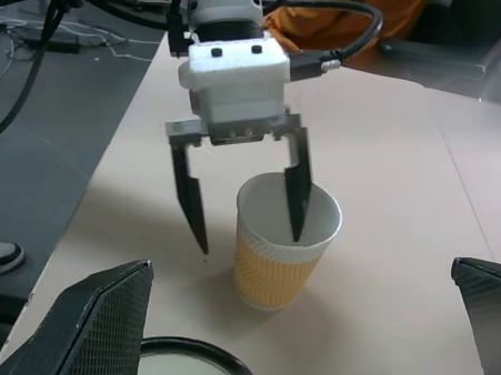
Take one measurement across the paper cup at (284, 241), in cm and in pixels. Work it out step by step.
True size ≈ 6.0 cm
Opposite edges: (236, 239), (327, 244)
Size in pixels = √((327 − 236)² + (244 − 239)²) = 91 px
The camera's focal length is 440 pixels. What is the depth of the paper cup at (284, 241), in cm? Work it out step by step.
Depth = focal length × true size ÷ size in pixels = 440 × 6.0 ÷ 91 = 29.0 cm
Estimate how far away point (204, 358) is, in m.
0.173
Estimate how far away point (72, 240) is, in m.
0.345
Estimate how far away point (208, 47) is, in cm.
22.6
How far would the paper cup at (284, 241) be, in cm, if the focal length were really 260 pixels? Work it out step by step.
Depth = focal length × true size ÷ size in pixels = 260 × 6.0 ÷ 91 = 17.1 cm
